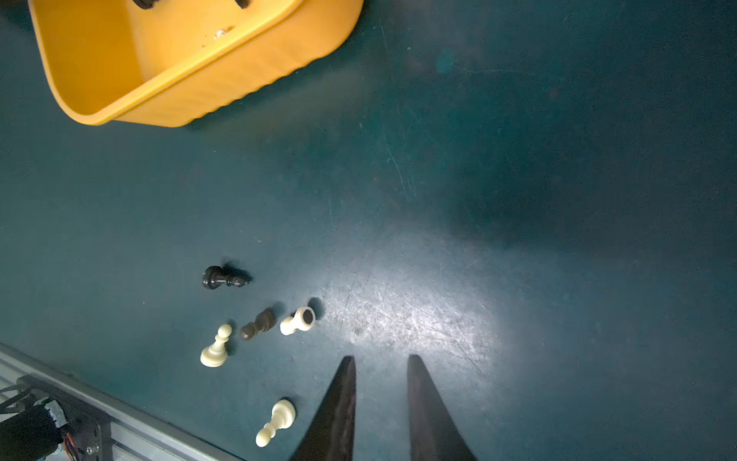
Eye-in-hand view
Will a move to the left bring the gripper farther from the black pawn at x=265, y=322? Return a boolean.
false
If you had to move the white pawn at x=213, y=356 by hand to line it up with the gripper, which sideways direction in the image would you move it?
right
